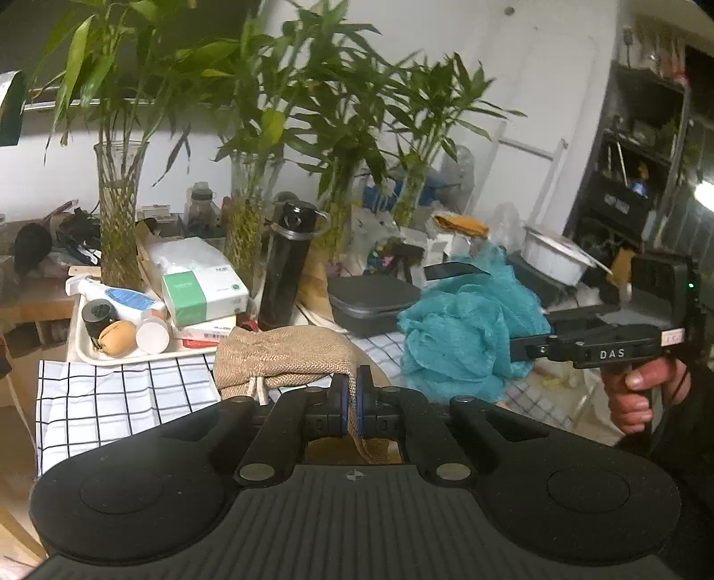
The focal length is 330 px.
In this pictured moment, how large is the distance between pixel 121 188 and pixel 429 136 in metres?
0.742

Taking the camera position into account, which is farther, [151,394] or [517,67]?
[517,67]

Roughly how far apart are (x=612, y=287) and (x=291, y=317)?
117.1 cm

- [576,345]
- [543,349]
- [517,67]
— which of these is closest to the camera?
[576,345]

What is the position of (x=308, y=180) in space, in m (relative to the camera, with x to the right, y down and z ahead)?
(-0.165, -0.423, 1.138)

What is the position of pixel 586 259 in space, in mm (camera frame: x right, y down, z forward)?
(624, -102, 727)

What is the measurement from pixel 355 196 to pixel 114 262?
0.996 m

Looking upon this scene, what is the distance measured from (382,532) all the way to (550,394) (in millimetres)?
770

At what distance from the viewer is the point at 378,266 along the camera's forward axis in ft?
2.789

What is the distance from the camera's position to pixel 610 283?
1013 mm

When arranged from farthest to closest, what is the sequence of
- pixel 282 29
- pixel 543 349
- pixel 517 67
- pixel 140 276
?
pixel 517 67, pixel 140 276, pixel 282 29, pixel 543 349

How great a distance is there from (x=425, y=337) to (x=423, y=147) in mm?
730

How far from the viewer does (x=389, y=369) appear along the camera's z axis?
1.937 feet

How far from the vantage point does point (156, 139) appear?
818mm

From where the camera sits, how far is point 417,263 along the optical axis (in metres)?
0.829

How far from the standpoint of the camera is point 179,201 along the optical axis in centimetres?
94.9

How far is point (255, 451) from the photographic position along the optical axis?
2.63 inches

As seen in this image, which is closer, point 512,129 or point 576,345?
point 576,345

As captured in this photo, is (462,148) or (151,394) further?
(462,148)

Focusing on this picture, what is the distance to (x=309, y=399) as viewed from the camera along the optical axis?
10.1cm

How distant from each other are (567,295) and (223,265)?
0.968 metres

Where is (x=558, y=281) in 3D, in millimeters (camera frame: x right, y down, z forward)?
(564, -44, 791)

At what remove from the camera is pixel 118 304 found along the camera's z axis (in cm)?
45.4
